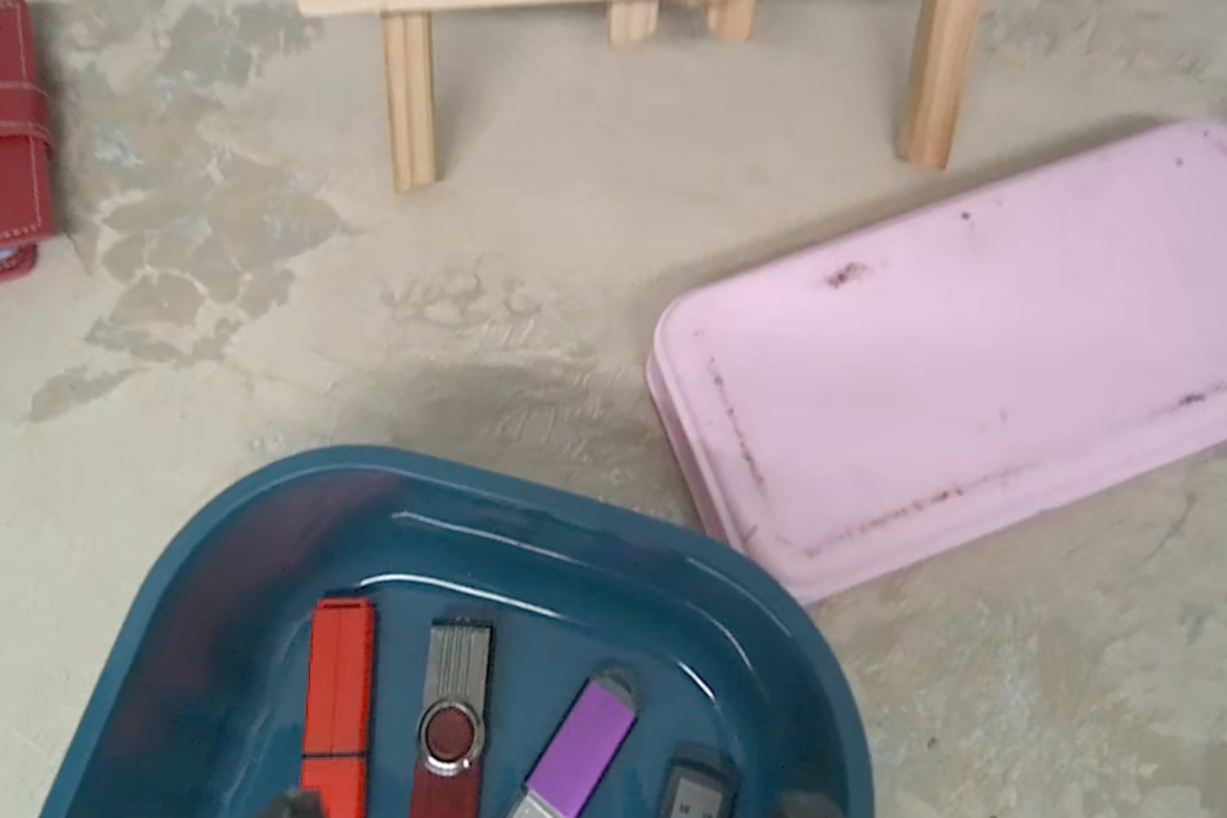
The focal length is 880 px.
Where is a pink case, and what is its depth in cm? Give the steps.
Pixel: (981, 358)
Edge pixels: (954, 198), (1070, 501)
Apparent size = √((1070 - 954)² + (501 - 198)²) = 324 px
True size ≈ 9.0 cm
Distance = focal length · true size / apparent size = 880 · 9.0 / 324 = 24.4 cm
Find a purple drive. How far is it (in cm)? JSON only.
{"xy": [599, 723], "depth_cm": 24.0}
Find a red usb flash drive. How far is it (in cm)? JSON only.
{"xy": [347, 619], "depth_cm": 25.0}
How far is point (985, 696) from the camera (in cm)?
24.8
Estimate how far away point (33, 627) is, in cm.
26.3
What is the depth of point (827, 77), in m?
0.331
